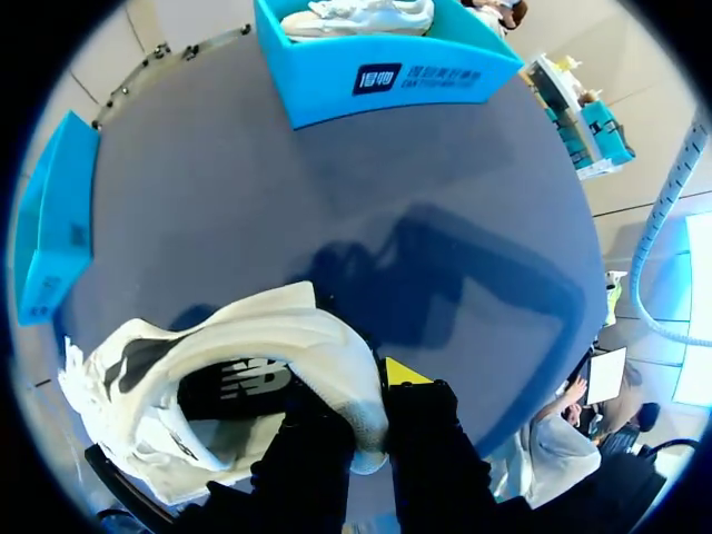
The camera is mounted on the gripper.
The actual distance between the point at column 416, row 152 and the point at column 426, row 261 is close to 15 centimetres.
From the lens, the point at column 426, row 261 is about 29 centimetres away.
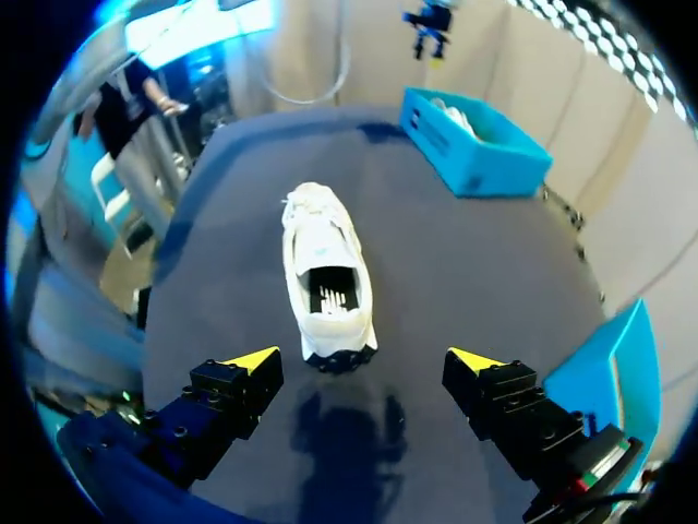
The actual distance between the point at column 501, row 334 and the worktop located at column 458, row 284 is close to 11 centimetres.
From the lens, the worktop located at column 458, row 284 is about 35 centimetres away.
